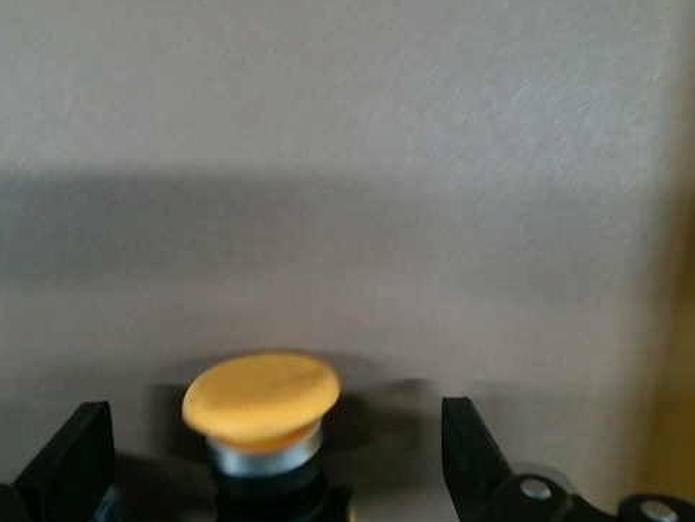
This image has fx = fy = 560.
[request] left/right distance from the fingertips to the yellow button at x=259, y=415
Give it in millimeters.
[reply] Left: 2 mm.
